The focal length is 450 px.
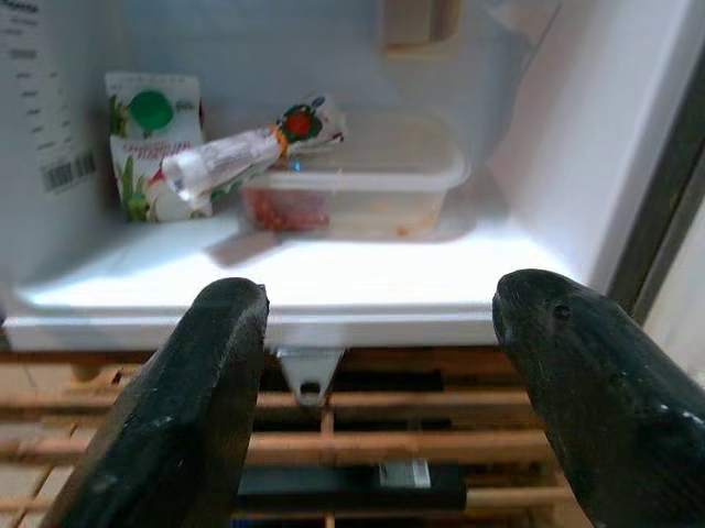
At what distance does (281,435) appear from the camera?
25.1 cm

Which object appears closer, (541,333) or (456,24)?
(541,333)

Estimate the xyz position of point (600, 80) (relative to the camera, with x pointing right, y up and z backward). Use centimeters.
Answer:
(14.7, 10.8, -26.5)

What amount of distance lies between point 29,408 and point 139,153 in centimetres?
18.6

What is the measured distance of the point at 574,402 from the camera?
0.237 feet

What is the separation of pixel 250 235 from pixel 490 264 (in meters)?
0.185

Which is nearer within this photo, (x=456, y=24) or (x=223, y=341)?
(x=223, y=341)

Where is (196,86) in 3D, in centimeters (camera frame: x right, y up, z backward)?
(-12.7, 13.9, -35.1)

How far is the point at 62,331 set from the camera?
0.273 m

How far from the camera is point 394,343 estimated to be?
0.948ft

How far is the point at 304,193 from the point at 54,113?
176mm

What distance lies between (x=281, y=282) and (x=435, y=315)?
104mm

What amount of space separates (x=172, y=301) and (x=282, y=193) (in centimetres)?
10.7

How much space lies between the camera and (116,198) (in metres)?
0.362

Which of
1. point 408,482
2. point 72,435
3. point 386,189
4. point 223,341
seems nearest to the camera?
point 223,341

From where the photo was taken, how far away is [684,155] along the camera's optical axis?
219 millimetres

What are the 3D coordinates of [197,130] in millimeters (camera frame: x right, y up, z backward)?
(-123, 102, -343)

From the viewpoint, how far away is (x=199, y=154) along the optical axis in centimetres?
27.4

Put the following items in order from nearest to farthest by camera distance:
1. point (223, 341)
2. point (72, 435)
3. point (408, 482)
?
point (223, 341), point (72, 435), point (408, 482)

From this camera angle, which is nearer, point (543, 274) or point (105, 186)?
point (543, 274)

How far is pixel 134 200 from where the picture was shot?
0.348m

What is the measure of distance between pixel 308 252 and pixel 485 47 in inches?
8.96

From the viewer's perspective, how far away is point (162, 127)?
0.337 metres
